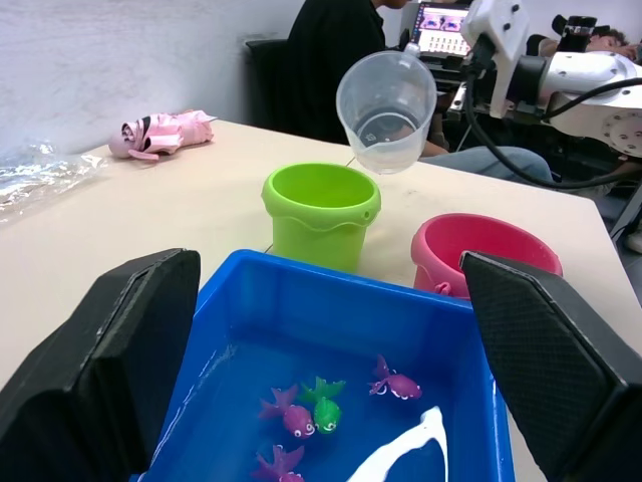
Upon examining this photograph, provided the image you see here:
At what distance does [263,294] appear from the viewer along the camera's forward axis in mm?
295

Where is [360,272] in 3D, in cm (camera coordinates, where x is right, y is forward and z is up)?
(4.6, 40.4, -3.1)

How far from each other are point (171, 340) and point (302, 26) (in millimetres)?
947

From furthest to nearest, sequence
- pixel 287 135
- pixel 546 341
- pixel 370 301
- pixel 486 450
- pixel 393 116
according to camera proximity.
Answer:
pixel 287 135 → pixel 393 116 → pixel 370 301 → pixel 486 450 → pixel 546 341

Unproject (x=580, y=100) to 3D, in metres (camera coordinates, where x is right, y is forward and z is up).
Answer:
(0.214, 0.312, 0.114)

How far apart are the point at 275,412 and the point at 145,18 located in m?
0.756

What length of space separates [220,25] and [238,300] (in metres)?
0.794

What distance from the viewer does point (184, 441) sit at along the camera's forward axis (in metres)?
0.234

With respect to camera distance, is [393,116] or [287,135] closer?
[393,116]

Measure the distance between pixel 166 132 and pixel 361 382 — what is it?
52.0cm

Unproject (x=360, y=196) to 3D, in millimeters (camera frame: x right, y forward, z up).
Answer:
(45, 391, 45)

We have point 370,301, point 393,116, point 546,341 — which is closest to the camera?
point 546,341

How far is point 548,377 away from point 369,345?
9.04 inches

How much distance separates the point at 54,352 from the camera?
0.058m

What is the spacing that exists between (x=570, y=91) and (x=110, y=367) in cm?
38.1

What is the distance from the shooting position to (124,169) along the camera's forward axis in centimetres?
60.0

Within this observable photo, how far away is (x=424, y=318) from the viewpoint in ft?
0.862

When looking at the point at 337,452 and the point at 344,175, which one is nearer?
the point at 337,452

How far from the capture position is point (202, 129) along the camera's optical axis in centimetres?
68.3

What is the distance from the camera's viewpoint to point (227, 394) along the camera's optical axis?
26.4cm

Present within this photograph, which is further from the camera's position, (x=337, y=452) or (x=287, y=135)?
(x=287, y=135)

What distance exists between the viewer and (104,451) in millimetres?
62

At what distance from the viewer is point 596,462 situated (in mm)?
60
